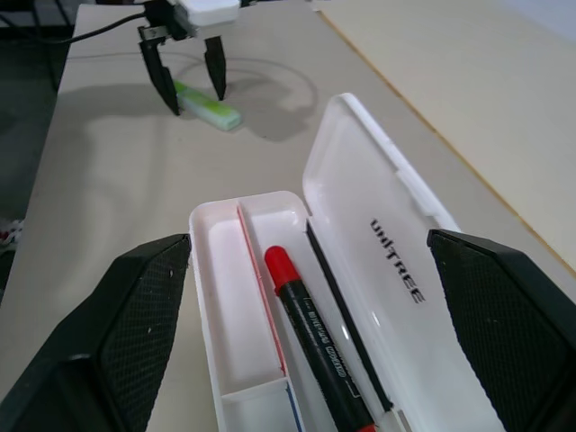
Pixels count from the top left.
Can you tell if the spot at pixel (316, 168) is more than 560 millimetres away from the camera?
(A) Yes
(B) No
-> B
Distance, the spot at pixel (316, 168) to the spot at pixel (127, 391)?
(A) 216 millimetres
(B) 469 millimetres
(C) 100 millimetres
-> A
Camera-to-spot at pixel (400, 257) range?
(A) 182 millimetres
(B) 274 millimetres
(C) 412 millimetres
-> A
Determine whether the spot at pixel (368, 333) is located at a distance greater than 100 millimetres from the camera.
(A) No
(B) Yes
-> B
